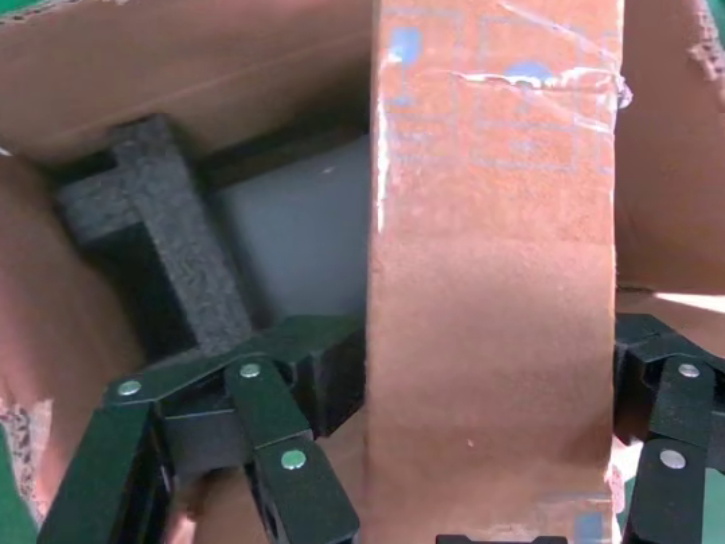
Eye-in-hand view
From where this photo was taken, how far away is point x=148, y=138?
The depth is 43.4 centimeters.

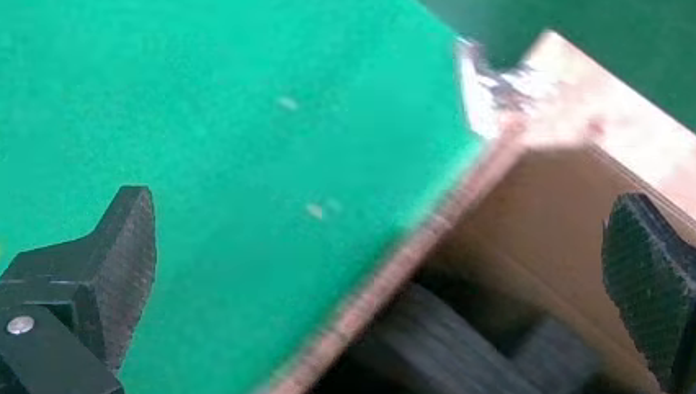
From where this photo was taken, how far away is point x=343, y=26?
The depth is 49.4 centimeters.

